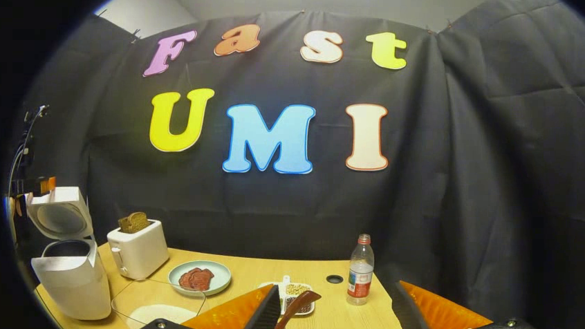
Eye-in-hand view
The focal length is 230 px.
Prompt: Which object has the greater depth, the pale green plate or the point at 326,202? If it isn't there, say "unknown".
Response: point at 326,202

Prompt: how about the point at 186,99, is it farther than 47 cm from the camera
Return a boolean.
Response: True

